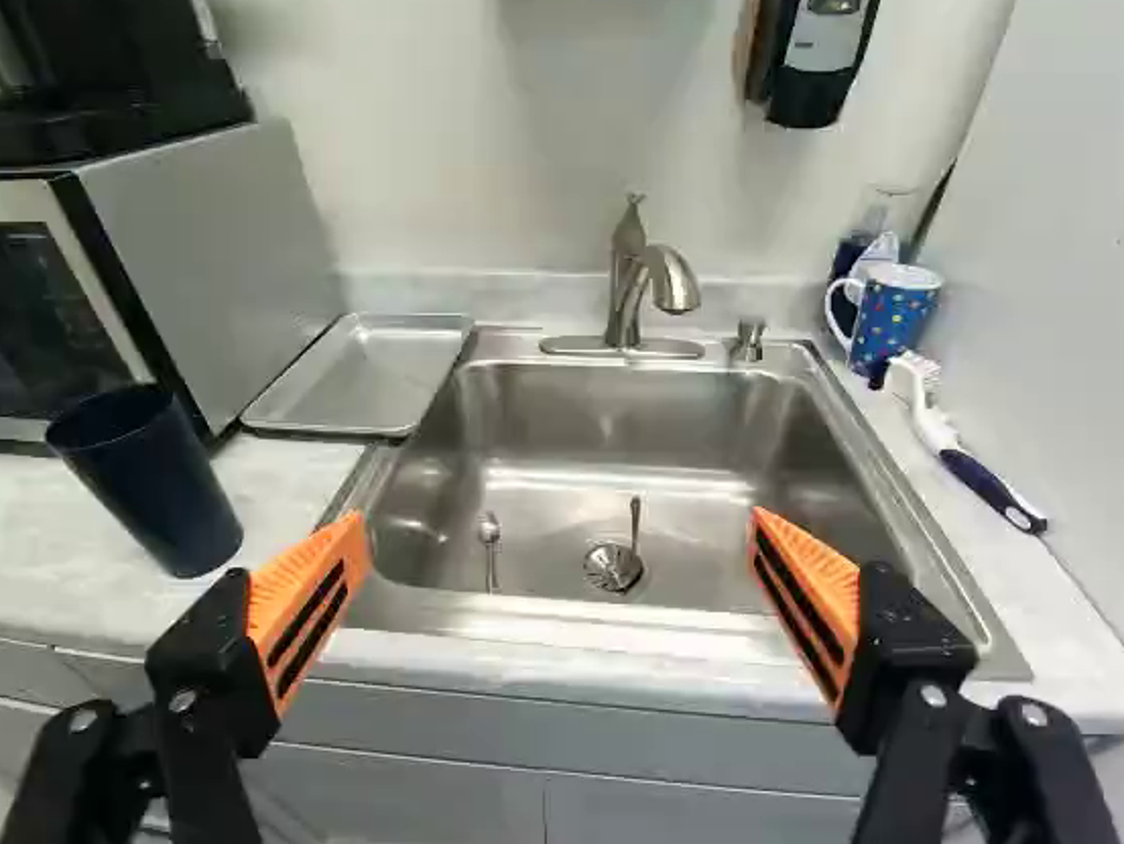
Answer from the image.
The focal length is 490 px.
Q1. Tell me how far into the scene the brush at (950, 444) sits, measured from the camera.
A) 100 cm
B) 58 cm
A1. B

Q2. Tell me how far into the scene the flat metal tray at (358, 379) sits, measured from the camera.
A) 39 cm
B) 21 cm
C) 73 cm
D) 135 cm
A2. C

Q3. Tell me how far into the scene the dotted blue mug at (893, 316) sits, measured from the camera.
A) 66 cm
B) 38 cm
C) 112 cm
D) 22 cm
A3. A

Q4. Tell me how far into the scene the steel sink at (718, 474) sits, measured from the camera.
A) 121 cm
B) 81 cm
A4. B

Q5. Tell me how far into the scene the dark blue cup at (153, 483) sits, measured from the camera.
A) 39 cm
B) 25 cm
A5. A

